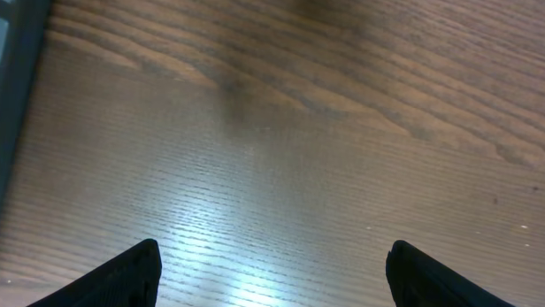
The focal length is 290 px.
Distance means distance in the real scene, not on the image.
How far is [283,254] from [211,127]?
4.73 inches

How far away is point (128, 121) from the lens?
0.719 feet

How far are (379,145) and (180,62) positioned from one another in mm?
172

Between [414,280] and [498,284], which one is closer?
[414,280]

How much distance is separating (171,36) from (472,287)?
0.23 m

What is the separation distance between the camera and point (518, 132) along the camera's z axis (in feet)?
0.81

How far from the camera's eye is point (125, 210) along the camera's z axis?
22.6 centimetres

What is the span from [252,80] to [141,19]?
0.308ft

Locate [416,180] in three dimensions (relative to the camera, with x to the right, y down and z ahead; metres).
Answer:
(0.122, 0.023, 0.243)

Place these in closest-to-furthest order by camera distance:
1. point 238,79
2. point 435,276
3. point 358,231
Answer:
point 435,276
point 238,79
point 358,231

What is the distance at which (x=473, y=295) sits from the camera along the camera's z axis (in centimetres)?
6.1

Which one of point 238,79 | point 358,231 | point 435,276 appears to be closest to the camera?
point 435,276

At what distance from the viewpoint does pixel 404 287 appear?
0.276ft

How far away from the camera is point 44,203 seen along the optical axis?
0.22 metres

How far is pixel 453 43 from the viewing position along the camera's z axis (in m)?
0.23

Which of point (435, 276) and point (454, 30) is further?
point (454, 30)

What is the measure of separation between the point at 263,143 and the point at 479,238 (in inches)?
8.32

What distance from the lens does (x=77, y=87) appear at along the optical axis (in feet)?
0.70

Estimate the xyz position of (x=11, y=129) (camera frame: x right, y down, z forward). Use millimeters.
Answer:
(-181, -17, 196)

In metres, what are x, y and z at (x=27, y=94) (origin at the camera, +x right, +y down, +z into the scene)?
(-0.178, -0.043, 0.207)

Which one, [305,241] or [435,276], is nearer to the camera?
[435,276]

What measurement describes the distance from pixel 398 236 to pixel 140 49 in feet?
0.85

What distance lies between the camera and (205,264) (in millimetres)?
235
